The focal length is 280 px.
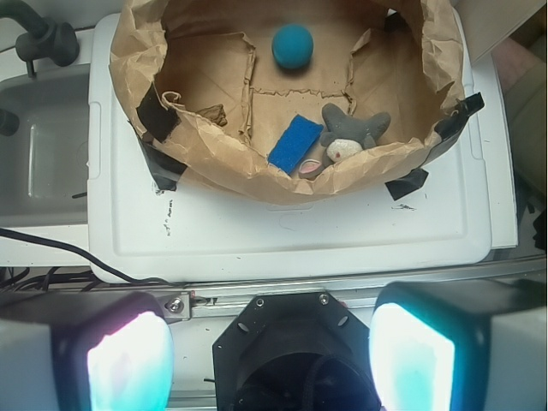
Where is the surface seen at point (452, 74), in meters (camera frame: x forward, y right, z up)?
(0.180, 0.130, 0.091)

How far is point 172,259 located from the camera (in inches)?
11.21

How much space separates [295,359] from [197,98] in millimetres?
258

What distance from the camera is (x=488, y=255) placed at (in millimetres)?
278

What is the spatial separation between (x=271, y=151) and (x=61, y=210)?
0.792ft

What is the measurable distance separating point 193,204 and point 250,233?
0.065 m

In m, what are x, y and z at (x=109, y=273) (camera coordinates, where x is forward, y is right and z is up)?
(0.284, -0.156, -0.066)

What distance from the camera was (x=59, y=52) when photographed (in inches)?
11.61

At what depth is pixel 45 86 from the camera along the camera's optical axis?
1.036 ft

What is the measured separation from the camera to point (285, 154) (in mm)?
273

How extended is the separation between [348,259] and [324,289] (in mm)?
38

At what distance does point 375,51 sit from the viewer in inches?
11.25

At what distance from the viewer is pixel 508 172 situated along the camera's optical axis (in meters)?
0.280

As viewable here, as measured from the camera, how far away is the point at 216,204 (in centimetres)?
28.7

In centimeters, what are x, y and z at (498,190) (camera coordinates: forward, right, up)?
(28.0, 25.2, 2.0)

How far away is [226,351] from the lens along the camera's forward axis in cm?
26.6

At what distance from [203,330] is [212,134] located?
209 mm

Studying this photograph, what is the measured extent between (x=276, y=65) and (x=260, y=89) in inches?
1.24
